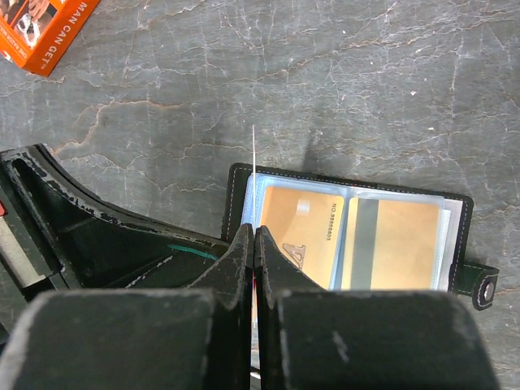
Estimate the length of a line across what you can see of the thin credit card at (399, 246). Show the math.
Actual span ≈ 5.6 cm
Edges: (345, 242), (435, 250)
Apparent span = √((435 - 345)² + (250 - 242)²) = 90 px
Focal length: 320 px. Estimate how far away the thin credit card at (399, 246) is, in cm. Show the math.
Depth = focal length · actual span / apparent span = 320 · 5.6 / 90 = 19.9 cm
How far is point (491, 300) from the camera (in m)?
0.186
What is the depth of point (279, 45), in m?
0.231
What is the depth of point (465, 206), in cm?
19.9
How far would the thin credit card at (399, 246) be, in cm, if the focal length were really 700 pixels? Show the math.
Depth = focal length · actual span / apparent span = 700 · 5.6 / 90 = 43.6 cm
